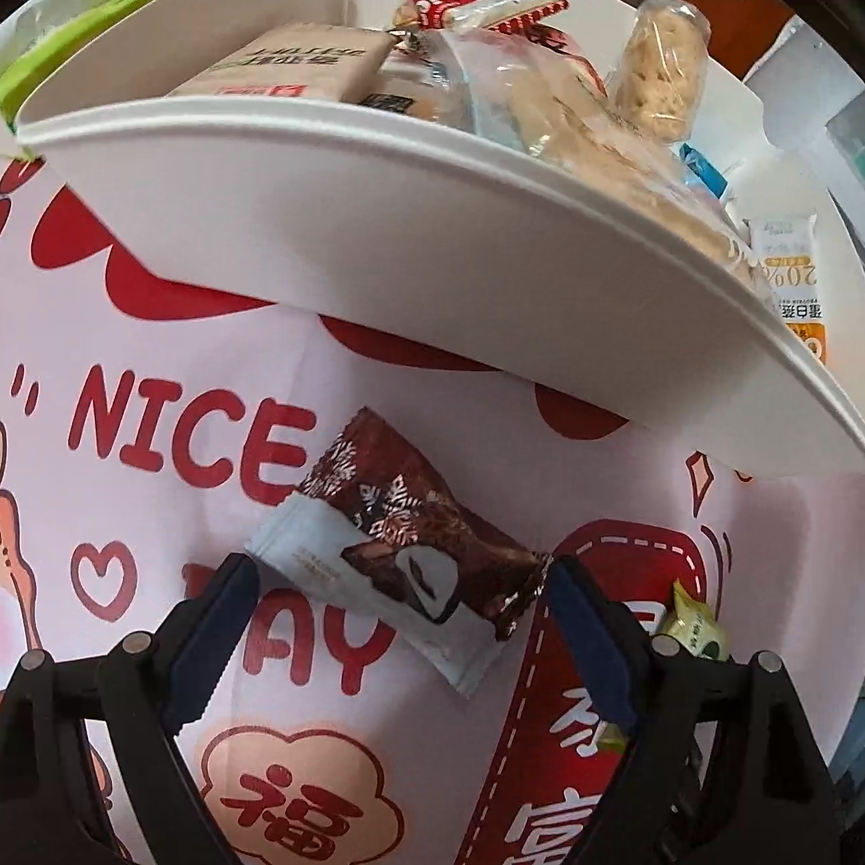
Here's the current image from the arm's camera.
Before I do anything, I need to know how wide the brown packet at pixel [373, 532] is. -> 4.3 cm
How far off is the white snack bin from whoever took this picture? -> 7.1 cm
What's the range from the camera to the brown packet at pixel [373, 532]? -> 11.1 cm
